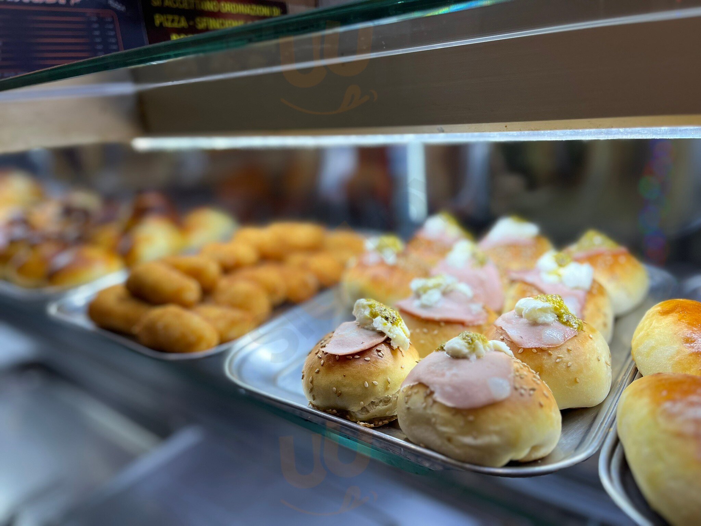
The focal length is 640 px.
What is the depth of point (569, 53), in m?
0.306
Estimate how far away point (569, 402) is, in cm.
36.8
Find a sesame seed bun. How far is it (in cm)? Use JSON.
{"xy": [486, 423], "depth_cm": 31.6}
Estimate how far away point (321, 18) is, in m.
0.323
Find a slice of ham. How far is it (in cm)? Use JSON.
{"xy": [464, 378], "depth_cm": 32.9}
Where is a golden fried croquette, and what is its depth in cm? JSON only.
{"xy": [176, 330], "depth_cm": 51.9}
